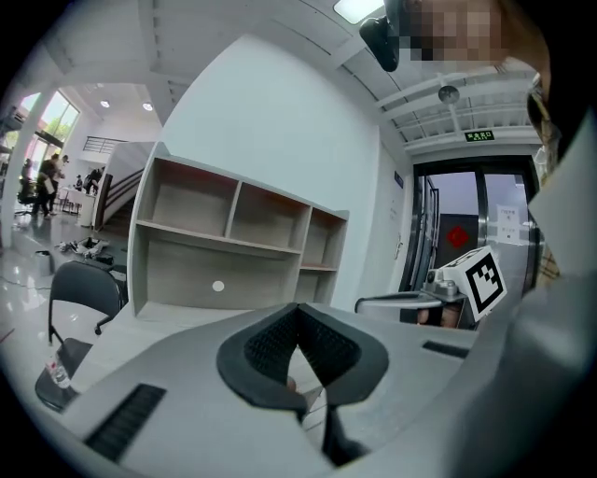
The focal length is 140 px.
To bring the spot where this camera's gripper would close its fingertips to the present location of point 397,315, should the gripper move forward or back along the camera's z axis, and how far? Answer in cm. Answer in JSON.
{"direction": "forward", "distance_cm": 2.2}

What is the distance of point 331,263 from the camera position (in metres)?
0.779

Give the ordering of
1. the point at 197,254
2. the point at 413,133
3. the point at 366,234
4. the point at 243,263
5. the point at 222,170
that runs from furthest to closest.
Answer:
the point at 413,133 → the point at 366,234 → the point at 243,263 → the point at 197,254 → the point at 222,170

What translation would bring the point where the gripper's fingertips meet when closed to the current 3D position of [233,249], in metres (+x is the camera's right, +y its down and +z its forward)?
(-0.281, 0.001, 0.459)

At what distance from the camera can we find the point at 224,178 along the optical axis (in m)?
0.452

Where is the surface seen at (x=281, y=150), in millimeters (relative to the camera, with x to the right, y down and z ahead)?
(-83, -439, 649)

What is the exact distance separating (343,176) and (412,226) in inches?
66.20

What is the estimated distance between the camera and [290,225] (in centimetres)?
71.7

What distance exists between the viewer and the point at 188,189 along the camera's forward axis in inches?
18.30

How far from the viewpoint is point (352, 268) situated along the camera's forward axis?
40.80 inches

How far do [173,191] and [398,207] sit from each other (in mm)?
2050

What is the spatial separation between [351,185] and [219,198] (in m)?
0.847

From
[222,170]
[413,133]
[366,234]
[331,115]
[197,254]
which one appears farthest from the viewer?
[413,133]

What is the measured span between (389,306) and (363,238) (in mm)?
1026

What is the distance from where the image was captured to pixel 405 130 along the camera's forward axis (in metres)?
1.426

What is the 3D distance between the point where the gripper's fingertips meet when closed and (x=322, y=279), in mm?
747

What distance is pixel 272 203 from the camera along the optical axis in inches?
25.88

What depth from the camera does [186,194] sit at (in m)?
0.462

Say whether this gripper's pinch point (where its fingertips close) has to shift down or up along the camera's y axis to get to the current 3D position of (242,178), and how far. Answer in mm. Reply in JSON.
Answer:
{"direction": "up", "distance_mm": 257}

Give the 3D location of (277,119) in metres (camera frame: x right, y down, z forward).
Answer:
(-0.107, -0.626, 0.615)

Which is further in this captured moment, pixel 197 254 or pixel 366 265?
pixel 366 265

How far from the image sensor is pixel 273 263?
68.5 centimetres

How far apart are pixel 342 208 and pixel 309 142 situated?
470mm

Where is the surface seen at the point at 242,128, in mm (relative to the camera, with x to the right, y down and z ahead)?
(-259, -506, 535)

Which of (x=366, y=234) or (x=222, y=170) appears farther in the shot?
(x=366, y=234)

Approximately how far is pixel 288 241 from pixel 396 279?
5.873ft
